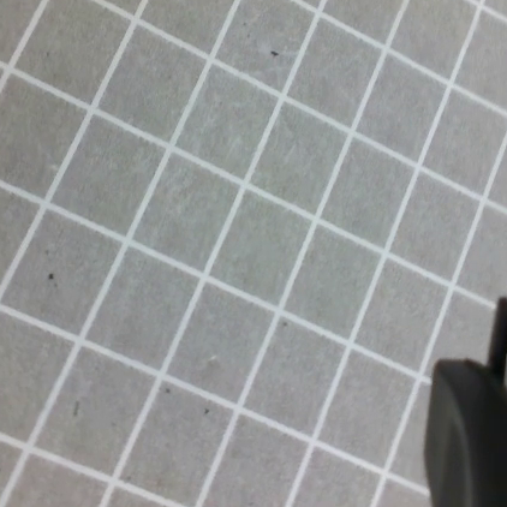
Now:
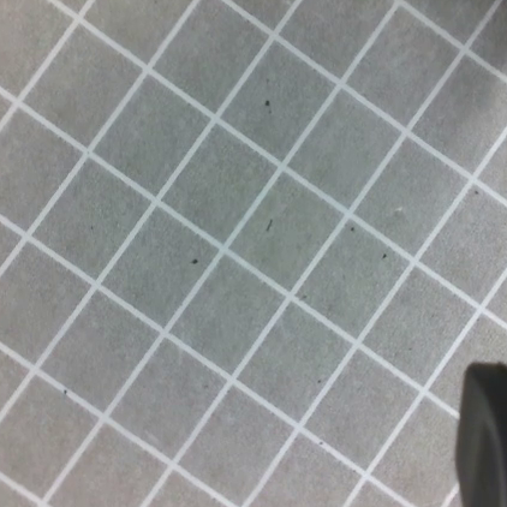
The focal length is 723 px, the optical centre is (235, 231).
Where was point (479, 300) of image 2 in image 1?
[310, 433]
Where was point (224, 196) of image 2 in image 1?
[19, 388]
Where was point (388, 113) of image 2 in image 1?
[182, 262]
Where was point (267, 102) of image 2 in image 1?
[50, 275]
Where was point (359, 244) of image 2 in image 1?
[178, 405]
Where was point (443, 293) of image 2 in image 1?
[273, 435]
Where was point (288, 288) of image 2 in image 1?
[109, 474]
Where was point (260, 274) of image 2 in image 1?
[75, 466]
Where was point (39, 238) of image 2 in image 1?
out of view
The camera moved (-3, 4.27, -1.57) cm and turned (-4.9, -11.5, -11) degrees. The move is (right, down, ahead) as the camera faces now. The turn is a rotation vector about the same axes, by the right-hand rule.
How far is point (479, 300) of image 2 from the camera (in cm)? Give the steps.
Same point in image 1: (310, 433)
Lens distortion: small
Corrected for the turn = (310, 433) rotated by (4.9, 11.5, 11) degrees = (422, 399)
Parallax in y = 399 - 300 = 99 px
Pixels from centre = 399 - 231 = 168 px
Depth = (focal length * move down - pixels from centre * move ahead) / parallax = (723 * 4.27 - 168 * (-1.57)) / 99 = (3087.21 - (-263.76)) / 99 = 3350.97 / 99 = 33.8 cm
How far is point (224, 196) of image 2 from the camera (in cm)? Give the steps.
Same point in image 1: (19, 388)
Lens distortion: small
Corrected for the turn = (19, 388) rotated by (4.9, 11.5, 11) degrees = (152, 291)
Parallax in y = 291 - 196 = 95 px
Pixels from centre = 291 - 231 = 60 px
Depth = (focal length * move down - pixels from centre * move ahead) / parallax = (723 * 4.27 - 60 * (-1.57)) / 95 = (3087.21 - (-94.2)) / 95 = 3181.41 / 95 = 33.5 cm
